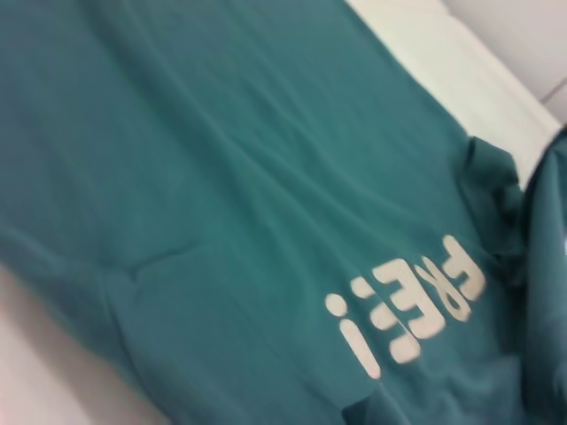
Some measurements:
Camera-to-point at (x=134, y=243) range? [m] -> The estimated depth of the point at (x=134, y=243) from the camera is 0.258 meters.
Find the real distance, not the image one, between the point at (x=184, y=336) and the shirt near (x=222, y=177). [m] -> The distance from the point at (x=184, y=336) to the shirt near (x=222, y=177) is 0.116 meters.
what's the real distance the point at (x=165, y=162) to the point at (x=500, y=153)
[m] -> The direct distance between the point at (x=165, y=162) and the point at (x=500, y=153) works out to 0.354 meters.
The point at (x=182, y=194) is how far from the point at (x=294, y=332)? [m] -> Straight-line distance, the point at (x=294, y=332) to the point at (x=182, y=194): 0.098 meters.
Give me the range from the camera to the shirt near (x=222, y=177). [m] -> From the viewpoint of this photo, the shirt near (x=222, y=177) is 0.320 meters away.
